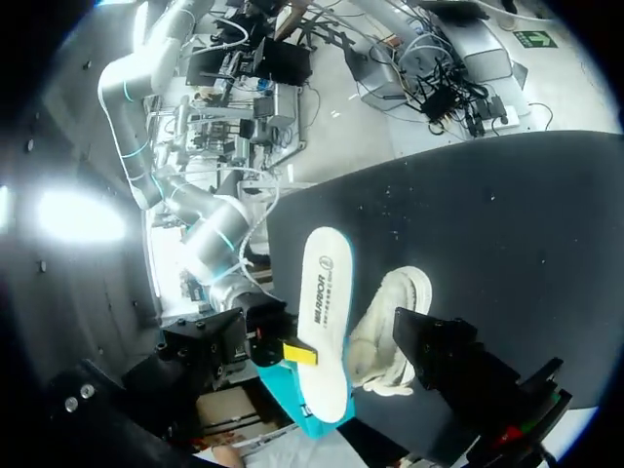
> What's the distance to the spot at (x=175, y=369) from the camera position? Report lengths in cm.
5.0 centimeters
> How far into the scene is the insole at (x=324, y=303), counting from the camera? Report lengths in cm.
18.7 centimeters
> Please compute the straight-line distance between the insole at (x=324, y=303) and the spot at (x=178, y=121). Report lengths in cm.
192.3 centimeters
